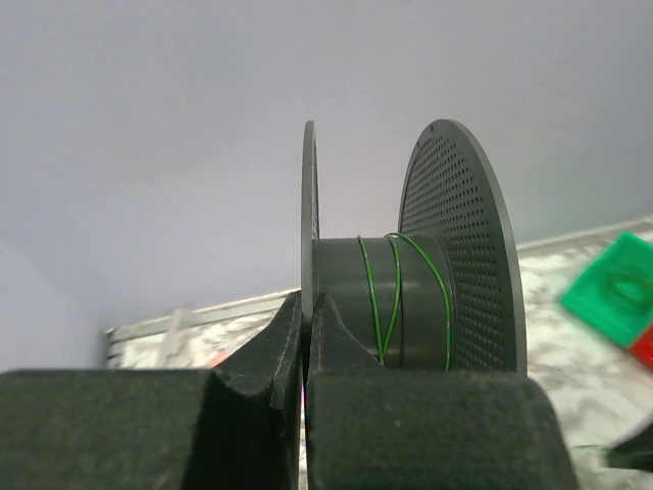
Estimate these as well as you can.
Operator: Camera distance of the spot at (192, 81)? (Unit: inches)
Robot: 17.6 inches
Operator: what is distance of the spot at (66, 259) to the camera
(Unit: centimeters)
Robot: 61.0 centimeters
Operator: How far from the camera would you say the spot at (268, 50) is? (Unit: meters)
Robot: 0.438 meters
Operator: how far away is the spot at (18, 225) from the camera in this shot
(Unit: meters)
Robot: 0.543 meters
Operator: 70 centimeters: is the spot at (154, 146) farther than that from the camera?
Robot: no
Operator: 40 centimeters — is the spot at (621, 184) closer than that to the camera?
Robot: no
